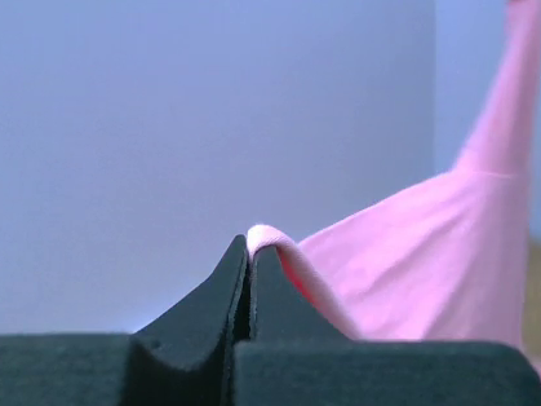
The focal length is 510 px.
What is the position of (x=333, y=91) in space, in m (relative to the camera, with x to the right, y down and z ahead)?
(0.109, -0.193, 0.864)

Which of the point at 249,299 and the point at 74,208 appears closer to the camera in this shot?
the point at 249,299

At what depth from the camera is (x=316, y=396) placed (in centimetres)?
3.2

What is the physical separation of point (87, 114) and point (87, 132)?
2.4 centimetres

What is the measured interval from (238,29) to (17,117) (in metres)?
0.32

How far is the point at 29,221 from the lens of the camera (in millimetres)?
658

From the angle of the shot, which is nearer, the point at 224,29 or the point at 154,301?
the point at 224,29

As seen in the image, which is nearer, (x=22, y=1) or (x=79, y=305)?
(x=22, y=1)

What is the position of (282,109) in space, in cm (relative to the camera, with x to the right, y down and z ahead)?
(1.9, -15.2, 81.8)

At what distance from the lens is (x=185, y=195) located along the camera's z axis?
77.2 cm

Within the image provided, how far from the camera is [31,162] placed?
0.64 m

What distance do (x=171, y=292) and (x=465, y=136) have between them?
2.057 ft

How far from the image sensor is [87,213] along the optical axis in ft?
2.29

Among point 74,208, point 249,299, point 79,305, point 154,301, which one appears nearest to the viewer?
point 249,299

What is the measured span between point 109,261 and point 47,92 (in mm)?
255

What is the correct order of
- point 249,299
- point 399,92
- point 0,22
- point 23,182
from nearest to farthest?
point 249,299 < point 0,22 < point 23,182 < point 399,92

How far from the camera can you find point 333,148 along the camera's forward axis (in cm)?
90.6

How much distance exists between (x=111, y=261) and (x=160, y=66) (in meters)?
0.29

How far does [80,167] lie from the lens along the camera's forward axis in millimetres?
671

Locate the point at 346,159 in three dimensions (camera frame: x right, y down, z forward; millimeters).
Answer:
(141, -80, 933)

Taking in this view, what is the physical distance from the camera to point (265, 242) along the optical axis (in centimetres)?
13.8

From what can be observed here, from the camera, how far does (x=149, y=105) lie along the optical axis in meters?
0.69

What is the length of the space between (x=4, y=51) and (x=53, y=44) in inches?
2.14
